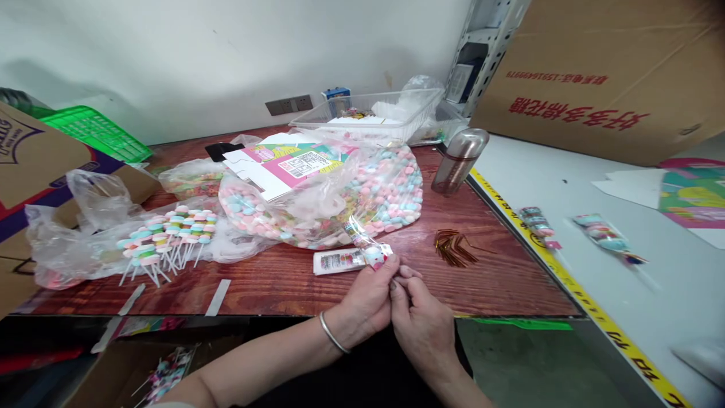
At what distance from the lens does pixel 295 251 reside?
0.408 meters

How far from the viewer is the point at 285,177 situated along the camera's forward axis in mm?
406

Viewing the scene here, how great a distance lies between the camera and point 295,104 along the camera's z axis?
3.040ft

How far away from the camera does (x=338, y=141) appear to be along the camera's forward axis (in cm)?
46.5

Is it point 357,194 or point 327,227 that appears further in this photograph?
point 357,194

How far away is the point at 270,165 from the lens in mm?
424

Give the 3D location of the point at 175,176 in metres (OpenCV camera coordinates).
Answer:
(-0.614, -0.121, 0.495)

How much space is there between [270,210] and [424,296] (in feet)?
1.039

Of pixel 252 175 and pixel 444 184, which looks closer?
pixel 252 175

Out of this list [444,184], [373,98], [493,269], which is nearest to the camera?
[493,269]

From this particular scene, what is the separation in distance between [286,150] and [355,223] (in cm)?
34.9

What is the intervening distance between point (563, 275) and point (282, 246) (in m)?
0.534

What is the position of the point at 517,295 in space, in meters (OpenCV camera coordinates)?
(0.247, 0.199, 0.347)

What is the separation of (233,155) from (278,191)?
210 millimetres

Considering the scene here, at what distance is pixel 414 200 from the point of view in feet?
1.535

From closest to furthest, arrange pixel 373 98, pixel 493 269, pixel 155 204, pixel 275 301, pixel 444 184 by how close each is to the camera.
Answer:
pixel 275 301, pixel 493 269, pixel 444 184, pixel 155 204, pixel 373 98

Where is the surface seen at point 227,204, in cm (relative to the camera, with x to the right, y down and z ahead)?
(-32.6, 0.2, 38.8)

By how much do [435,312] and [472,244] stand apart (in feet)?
0.781

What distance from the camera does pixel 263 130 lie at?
98.7 cm

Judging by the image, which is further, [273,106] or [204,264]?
[273,106]

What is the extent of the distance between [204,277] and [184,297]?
0.188 feet

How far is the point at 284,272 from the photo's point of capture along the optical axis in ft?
1.231

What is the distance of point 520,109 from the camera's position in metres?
0.623
